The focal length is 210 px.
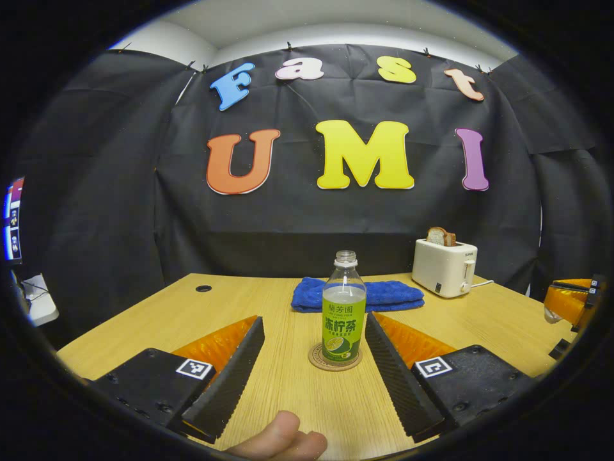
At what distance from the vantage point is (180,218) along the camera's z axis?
2.230 ft

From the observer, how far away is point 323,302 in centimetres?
24.5

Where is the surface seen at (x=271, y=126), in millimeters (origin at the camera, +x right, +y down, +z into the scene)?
(-126, -414, 625)

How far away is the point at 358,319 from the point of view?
0.757ft

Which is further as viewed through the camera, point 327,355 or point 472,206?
point 472,206

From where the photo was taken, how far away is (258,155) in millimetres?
634

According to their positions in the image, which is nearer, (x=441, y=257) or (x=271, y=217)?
(x=441, y=257)

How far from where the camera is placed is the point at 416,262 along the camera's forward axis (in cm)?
58.4

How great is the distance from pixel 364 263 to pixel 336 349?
44.2 cm

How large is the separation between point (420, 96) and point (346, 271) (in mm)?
926

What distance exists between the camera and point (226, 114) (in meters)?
0.645

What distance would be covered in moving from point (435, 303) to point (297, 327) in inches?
13.80

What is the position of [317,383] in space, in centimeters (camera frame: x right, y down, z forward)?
(1.2, 23.8, 20.5)

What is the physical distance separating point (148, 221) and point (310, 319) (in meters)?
0.717

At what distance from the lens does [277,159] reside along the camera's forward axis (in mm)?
627

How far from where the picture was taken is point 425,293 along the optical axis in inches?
19.03

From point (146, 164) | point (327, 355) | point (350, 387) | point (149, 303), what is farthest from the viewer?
point (146, 164)

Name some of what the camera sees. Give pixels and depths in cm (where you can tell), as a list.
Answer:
- folded blue towel [390, 296]: 42.7 cm
- wooden table [173, 313]: 36.8 cm
- white toaster [445, 267]: 43.0 cm
- round coaster [320, 363]: 24.9 cm
- clear water bottle [343, 307]
